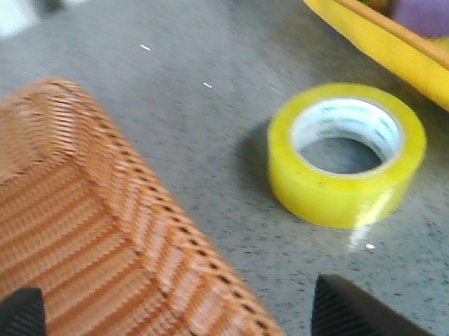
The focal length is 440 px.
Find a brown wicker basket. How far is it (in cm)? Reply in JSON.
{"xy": [32, 194], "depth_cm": 39.6}
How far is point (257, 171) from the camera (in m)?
0.389
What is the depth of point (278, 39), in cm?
48.3
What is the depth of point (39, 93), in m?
0.392
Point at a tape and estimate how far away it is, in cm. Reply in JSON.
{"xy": [361, 113], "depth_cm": 36.3}
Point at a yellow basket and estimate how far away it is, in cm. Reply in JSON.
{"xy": [441, 67], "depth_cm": 36.4}
